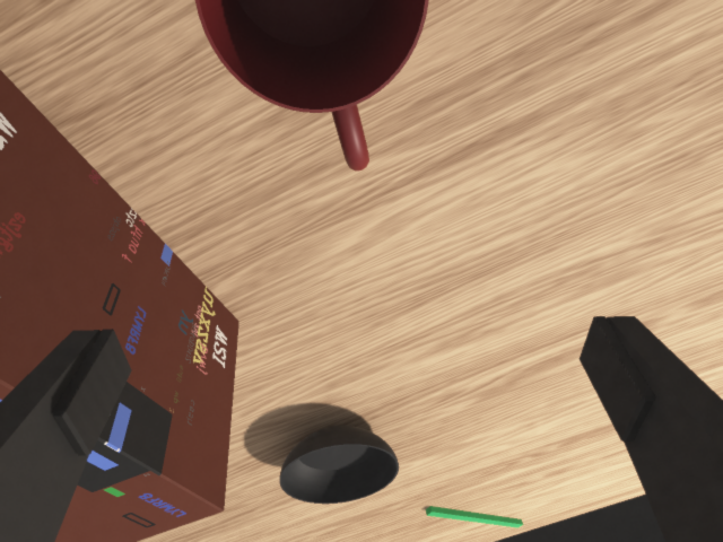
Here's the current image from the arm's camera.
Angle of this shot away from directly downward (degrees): 41
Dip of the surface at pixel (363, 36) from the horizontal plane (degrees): 87
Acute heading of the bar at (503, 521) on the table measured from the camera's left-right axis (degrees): 32
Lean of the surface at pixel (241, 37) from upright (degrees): 2
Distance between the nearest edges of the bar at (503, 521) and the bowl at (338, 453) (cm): 14
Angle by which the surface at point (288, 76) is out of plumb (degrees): 2
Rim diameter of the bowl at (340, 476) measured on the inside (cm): 10
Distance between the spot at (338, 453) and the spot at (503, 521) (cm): 30
